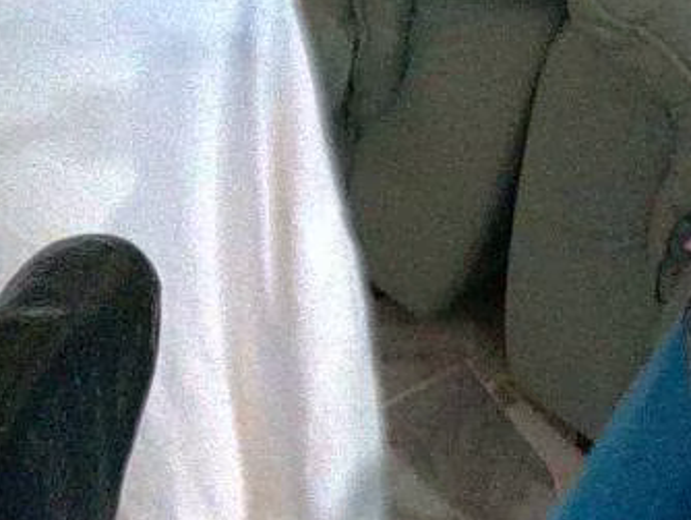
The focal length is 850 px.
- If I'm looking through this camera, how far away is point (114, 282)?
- Somewhere near 9.0 cm.
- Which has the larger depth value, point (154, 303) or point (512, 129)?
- Point (512, 129), I'd say.
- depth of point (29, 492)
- Roughly 6.8 cm.
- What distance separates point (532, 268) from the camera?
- About 102.0 cm.
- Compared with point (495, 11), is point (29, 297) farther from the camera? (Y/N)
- N
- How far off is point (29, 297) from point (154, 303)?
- It's about 2.1 cm.
